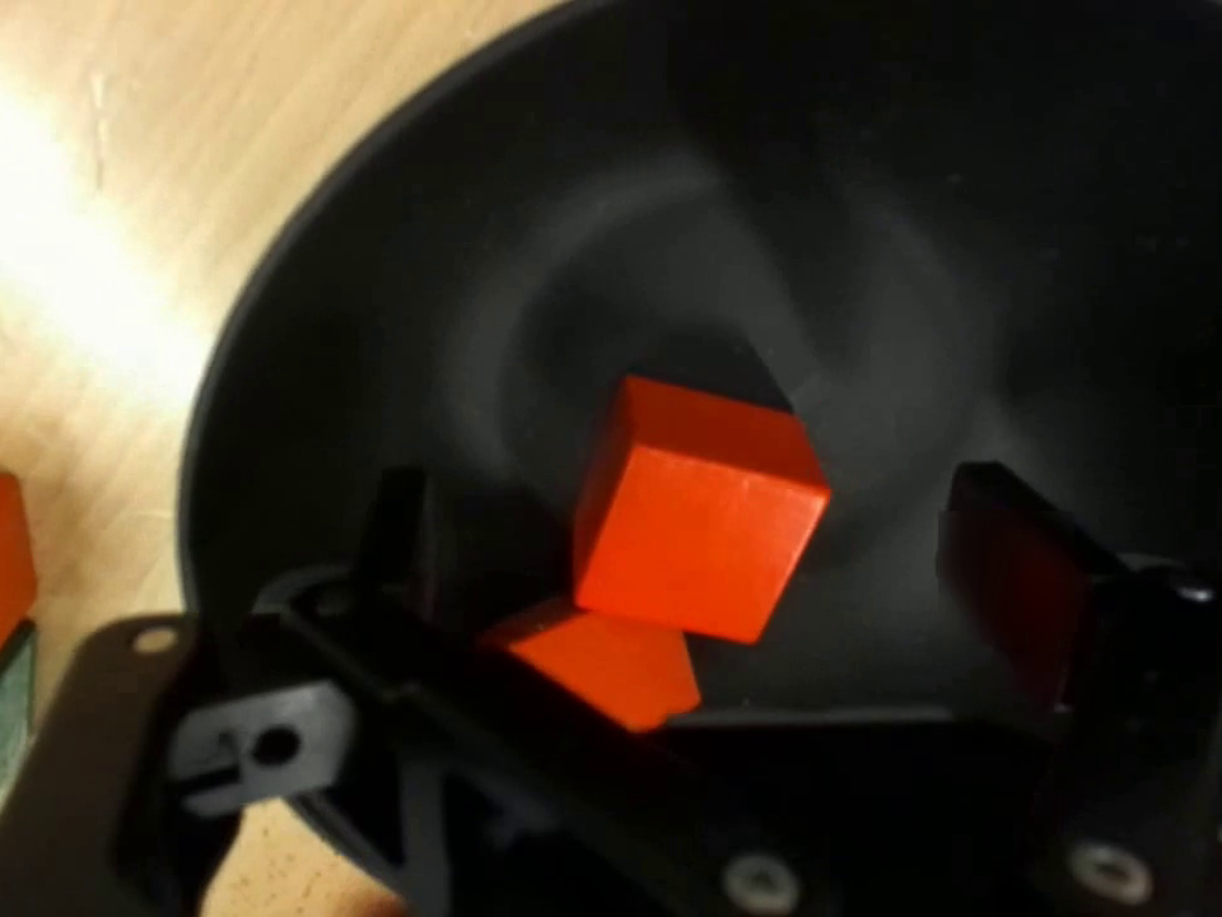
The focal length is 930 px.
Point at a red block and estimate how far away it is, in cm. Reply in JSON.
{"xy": [705, 488], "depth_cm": 15.8}
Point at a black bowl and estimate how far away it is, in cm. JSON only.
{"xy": [999, 201], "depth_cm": 14.6}
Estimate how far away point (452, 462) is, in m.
0.183
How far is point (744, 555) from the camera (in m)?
0.164
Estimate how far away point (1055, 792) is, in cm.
7.4
